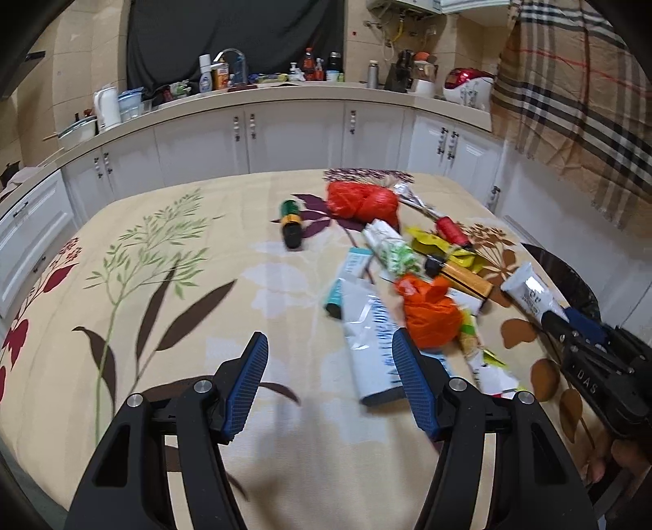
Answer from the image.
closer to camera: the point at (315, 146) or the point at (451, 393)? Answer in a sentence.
The point at (451, 393) is closest.
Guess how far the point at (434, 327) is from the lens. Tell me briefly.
Around 15cm.
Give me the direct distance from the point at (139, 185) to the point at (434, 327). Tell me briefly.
About 134cm.
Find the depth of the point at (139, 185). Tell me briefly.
Somewhere near 91cm.
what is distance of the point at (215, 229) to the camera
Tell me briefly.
28cm from the camera.
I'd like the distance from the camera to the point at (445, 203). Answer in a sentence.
I'd say 35cm.
